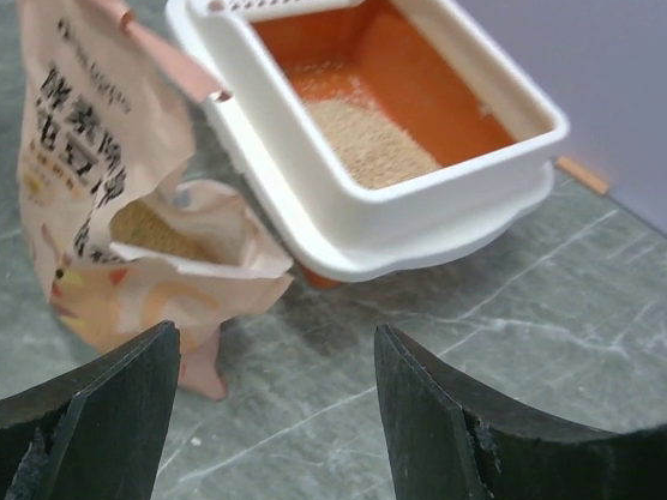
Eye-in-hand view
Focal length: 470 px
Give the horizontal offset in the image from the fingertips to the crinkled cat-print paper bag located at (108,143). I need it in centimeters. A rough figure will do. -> 11 centimeters left, more or less.
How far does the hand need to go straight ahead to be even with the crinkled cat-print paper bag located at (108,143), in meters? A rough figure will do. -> About 0.16 meters along the axis.
